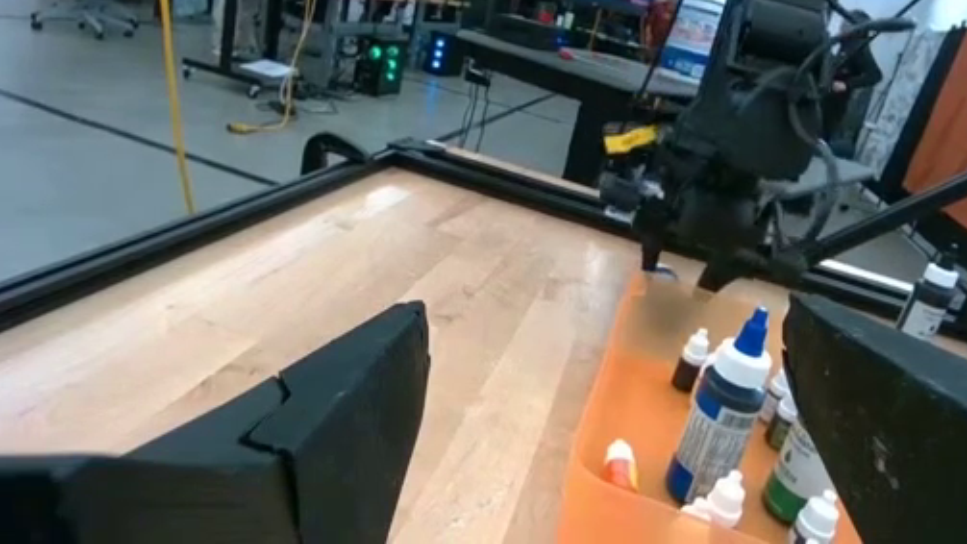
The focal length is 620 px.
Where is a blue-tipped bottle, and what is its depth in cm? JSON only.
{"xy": [727, 402], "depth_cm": 32.5}
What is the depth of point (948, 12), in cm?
464.8
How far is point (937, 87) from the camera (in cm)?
479.5
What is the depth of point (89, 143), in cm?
258.7
